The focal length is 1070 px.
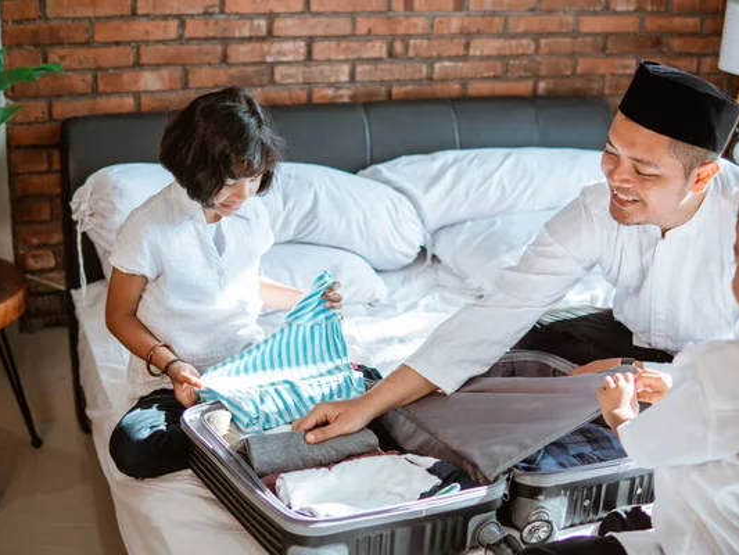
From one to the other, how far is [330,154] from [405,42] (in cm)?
48

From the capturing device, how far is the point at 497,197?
2.99 m

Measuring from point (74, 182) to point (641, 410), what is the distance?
1.63m

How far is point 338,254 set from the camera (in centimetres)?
272

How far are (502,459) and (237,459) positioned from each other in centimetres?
42

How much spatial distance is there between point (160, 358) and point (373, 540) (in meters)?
0.69

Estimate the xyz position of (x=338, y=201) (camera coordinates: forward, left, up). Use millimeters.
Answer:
(2795, 80, 198)

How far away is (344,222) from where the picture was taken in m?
2.77

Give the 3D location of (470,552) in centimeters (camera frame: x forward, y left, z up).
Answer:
(161, -15, -41)

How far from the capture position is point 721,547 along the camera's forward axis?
1392mm

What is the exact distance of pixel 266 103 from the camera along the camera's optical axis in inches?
124

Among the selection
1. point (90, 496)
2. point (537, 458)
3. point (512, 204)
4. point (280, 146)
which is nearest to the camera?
point (537, 458)

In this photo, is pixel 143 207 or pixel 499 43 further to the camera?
pixel 499 43

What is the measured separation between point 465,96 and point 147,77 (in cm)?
102

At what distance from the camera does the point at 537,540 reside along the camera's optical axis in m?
1.63

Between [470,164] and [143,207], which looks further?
[470,164]

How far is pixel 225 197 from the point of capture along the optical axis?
200 centimetres

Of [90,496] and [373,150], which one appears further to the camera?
[373,150]

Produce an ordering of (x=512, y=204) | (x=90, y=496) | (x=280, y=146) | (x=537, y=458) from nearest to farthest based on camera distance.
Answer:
(x=537, y=458)
(x=280, y=146)
(x=90, y=496)
(x=512, y=204)

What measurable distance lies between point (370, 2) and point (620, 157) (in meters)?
1.57

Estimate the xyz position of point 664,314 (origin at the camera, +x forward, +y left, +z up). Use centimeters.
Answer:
(207, -57, -7)

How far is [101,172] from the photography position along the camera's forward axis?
2.68 metres

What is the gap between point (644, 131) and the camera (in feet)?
5.91
